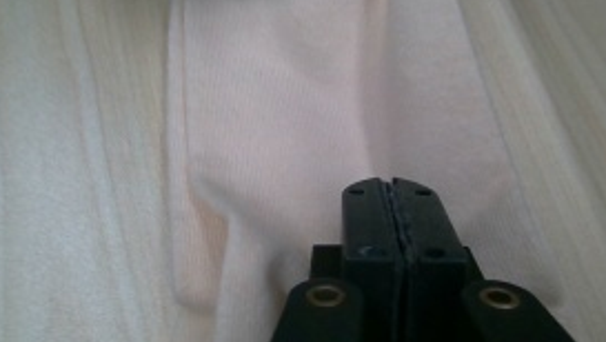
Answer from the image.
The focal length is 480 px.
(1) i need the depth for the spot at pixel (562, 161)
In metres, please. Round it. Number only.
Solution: 0.13
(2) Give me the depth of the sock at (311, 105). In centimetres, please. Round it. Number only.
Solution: 11
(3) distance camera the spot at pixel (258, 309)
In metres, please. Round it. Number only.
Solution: 0.09
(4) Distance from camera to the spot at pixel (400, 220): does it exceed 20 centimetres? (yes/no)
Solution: no
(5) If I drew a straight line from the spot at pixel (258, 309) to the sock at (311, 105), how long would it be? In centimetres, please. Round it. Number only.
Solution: 5
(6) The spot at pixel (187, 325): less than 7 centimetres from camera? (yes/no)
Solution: no
